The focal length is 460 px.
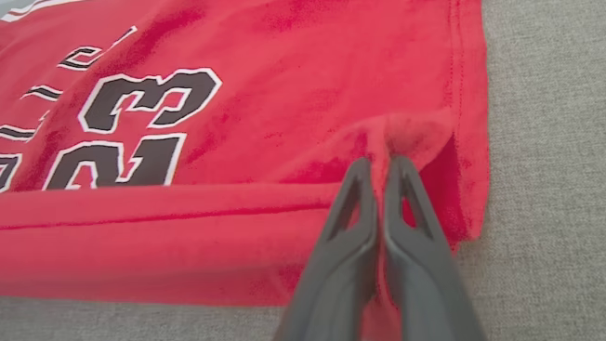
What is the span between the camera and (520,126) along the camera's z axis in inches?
6.91

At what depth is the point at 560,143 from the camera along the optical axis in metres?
0.164

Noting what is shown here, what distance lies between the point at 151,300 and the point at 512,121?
0.541 feet

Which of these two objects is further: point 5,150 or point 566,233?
point 5,150

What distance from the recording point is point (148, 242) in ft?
0.491

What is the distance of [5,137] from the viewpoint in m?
0.299

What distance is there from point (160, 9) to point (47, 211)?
191 mm

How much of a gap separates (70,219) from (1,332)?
0.095 m

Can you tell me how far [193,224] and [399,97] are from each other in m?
0.108

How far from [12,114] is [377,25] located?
23.0cm

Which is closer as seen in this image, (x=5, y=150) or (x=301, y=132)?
(x=301, y=132)

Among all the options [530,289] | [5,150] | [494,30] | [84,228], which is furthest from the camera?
[5,150]

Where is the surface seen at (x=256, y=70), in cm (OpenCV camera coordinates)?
(-2.3, -5.5, 25.6)

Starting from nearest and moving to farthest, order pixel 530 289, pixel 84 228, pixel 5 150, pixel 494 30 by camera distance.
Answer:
pixel 530 289
pixel 84 228
pixel 494 30
pixel 5 150

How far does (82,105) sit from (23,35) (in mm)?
141

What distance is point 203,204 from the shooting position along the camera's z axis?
14.9 centimetres

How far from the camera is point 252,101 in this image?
243 millimetres

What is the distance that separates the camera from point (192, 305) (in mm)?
192

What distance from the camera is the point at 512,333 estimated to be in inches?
5.43

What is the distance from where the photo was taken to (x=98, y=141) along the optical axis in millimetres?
266

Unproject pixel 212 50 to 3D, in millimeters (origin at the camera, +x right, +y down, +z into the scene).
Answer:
(-52, -72, 285)

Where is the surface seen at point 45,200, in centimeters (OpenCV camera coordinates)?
(-8.6, 1.0, 17.5)

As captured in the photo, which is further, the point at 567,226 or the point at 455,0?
the point at 455,0
